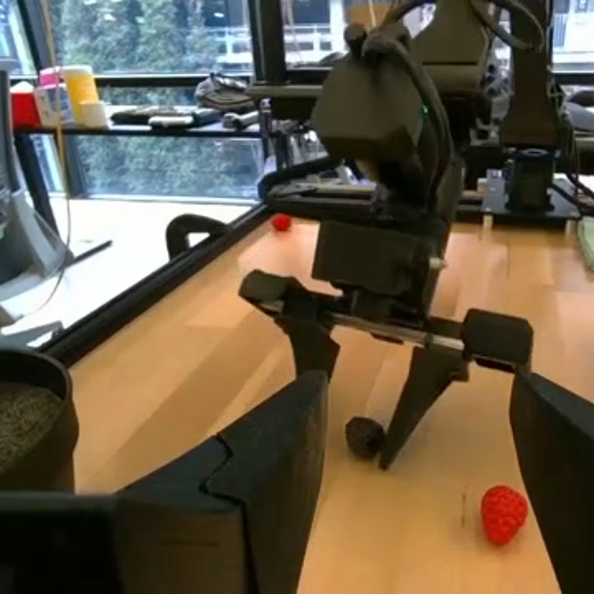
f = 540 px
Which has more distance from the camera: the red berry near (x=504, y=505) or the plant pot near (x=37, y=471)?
the red berry
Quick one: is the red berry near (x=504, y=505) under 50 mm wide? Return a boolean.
true
